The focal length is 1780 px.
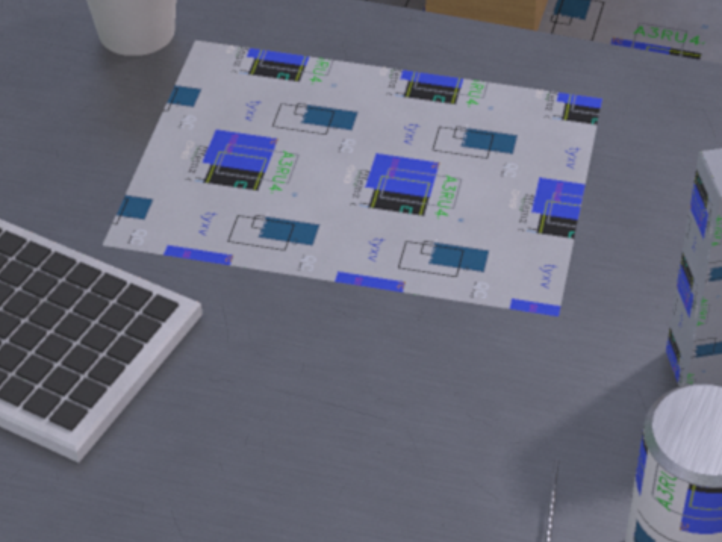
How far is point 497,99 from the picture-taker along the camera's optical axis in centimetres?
125.1

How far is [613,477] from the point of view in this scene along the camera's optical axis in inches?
40.37

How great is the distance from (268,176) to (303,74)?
0.11 m

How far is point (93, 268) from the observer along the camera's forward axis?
1.12 metres

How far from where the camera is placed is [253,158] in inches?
47.76

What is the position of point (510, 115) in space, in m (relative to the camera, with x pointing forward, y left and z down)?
(1.239, -0.104, -0.108)

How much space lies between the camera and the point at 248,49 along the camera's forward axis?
1.29 metres

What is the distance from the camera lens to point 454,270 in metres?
1.14

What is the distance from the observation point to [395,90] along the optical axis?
4.131 ft

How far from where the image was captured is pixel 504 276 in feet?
3.72

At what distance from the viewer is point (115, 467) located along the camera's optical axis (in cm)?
103.8

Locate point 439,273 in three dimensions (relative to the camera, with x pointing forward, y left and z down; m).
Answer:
(1.138, -0.050, 0.001)

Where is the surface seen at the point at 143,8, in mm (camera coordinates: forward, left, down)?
(1252, 151, -183)
